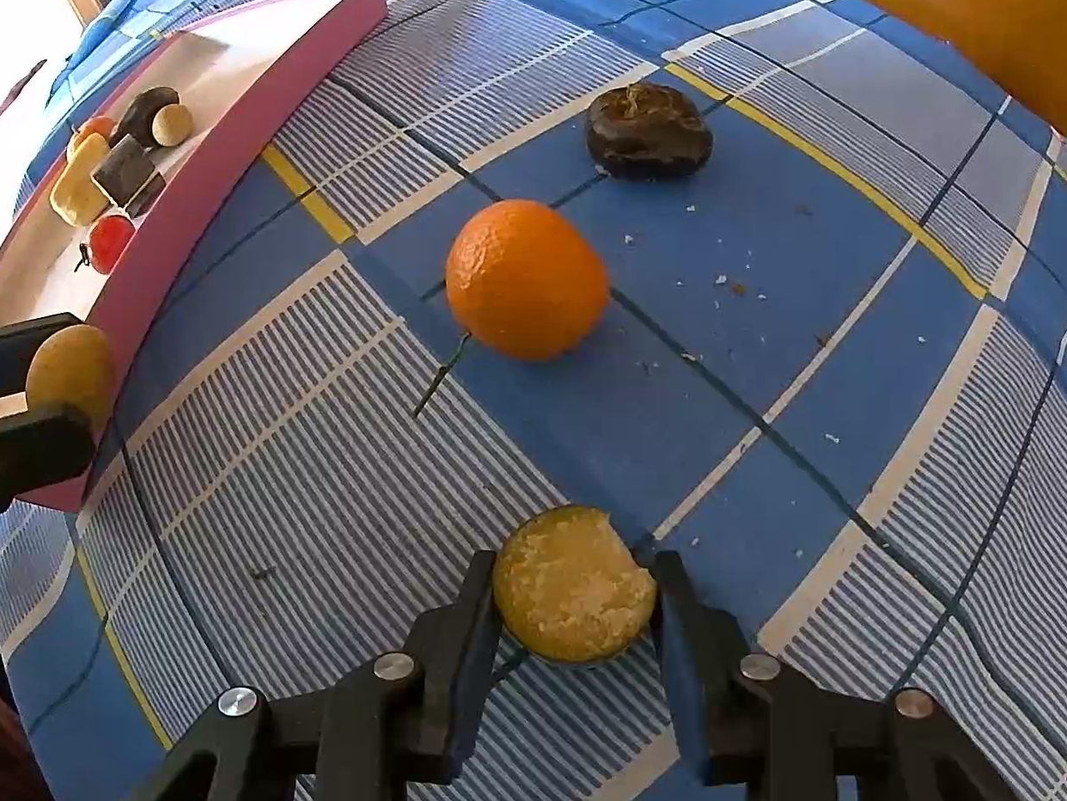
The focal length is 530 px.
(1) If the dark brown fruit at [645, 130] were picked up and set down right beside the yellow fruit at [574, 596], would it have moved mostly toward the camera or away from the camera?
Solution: toward the camera
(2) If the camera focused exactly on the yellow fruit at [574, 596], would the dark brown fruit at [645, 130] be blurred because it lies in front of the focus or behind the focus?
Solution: behind the focus
